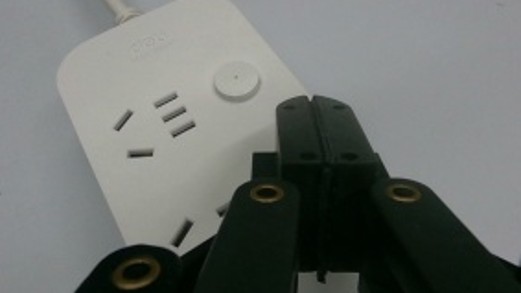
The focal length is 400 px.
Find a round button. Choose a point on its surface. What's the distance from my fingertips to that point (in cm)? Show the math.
Where the fingertips would meet: pixel (299, 134), depth: about 10.8 cm
Round button: pixel (236, 80), depth: about 12.6 cm
Forward = object depth - fingertip depth = 12.6 - 10.8 = 1.8 cm
Right of the fingertips: about -1.9 cm
Down from the fingertips: about -1.8 cm
Straight-line distance = sqrt(forward^2 + right^2 + down^2) = sqrt(1.8^2 + (-1.9)^2 + (-1.8)^2) = 3.2 cm
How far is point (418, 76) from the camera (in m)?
0.17
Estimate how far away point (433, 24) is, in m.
0.18
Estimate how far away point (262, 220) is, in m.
0.07
